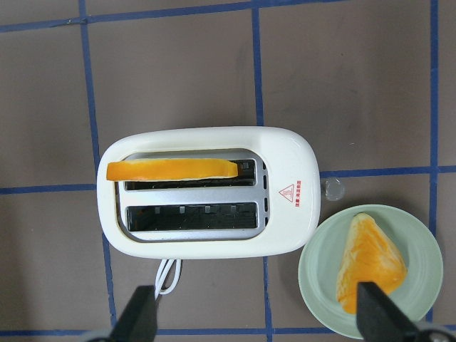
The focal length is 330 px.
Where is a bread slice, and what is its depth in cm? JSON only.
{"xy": [171, 170], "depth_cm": 22.0}
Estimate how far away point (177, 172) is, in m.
0.22
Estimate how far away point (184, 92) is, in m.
0.47
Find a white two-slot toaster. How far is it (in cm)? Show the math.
Location: (285, 221)
Edges: (97, 196), (320, 190)
Apparent span = sqrt((320 - 97)^2 + (196 - 190)^2) = 223 px
Physical span: about 21.9 cm
Distance = focal length * physical span / apparent span = 330 * 21.9 / 223 = 32.4 cm
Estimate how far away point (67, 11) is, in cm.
46.7
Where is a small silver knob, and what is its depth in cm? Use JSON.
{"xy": [331, 189], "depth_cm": 33.4}
